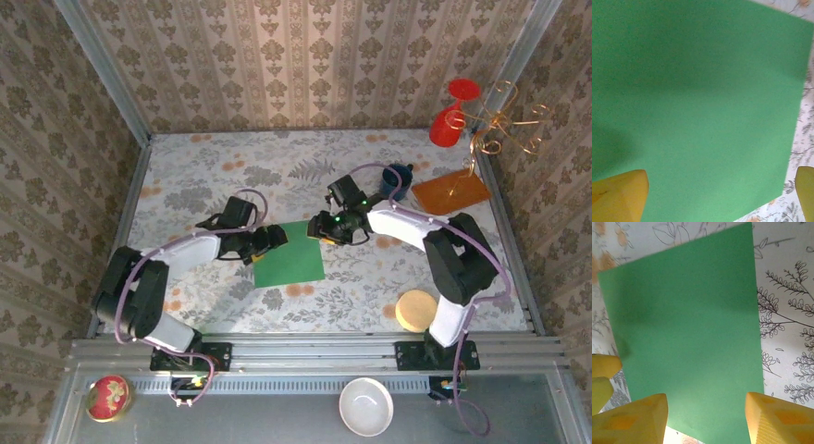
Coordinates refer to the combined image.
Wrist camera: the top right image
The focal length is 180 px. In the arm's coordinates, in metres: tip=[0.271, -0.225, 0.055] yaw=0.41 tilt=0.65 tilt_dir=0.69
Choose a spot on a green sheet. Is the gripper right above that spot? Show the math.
Green sheet: pixel (688, 102)
Spot straight below the gripper: (687, 148)
Error right in the image ≈ 0.003 m
Error up in the image ≈ 0.032 m
Image right, in the arm's axes = (cos(yaw), sin(yaw)) = (cos(0.41), sin(0.41)) = (0.917, 0.399)
Image up, in the arm's axes = (-sin(yaw), cos(yaw)) = (-0.399, 0.917)
Move = error right × image right + error up × image up = 0.003 × (0.917, 0.399) + 0.032 × (-0.399, 0.917) = (-0.010, 0.031) m
New position = tip + move = (0.271, -0.225) + (-0.010, 0.031) = (0.261, -0.194) m
Distance to move = √((-0.010)² + 0.031²) = 0.033 m
Lined up (within 0.02 m)? 0.033 ≥ 0.02, so no
